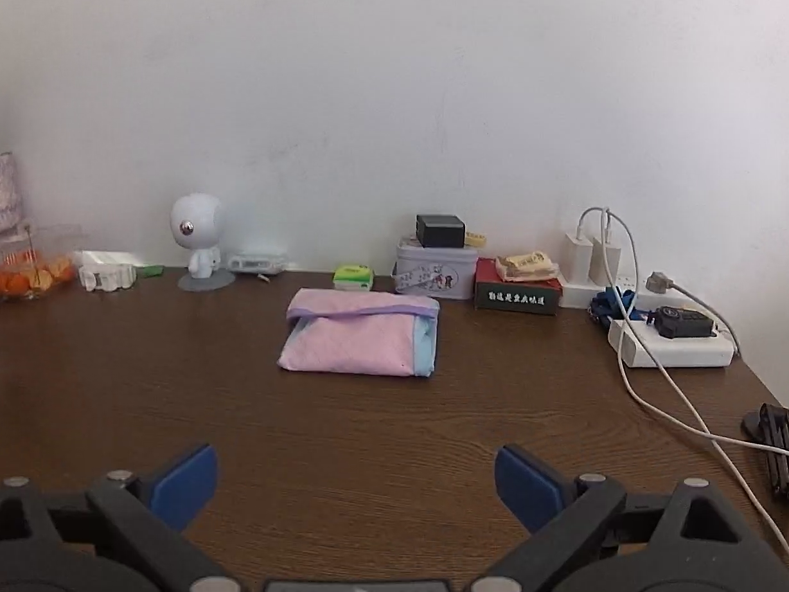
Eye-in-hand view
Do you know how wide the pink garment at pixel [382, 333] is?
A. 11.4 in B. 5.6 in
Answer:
B
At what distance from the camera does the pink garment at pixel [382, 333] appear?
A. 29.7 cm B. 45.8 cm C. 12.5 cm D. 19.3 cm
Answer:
B
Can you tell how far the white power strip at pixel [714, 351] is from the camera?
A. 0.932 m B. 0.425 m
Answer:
B
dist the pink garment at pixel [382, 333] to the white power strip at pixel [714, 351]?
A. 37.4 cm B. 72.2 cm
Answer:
A
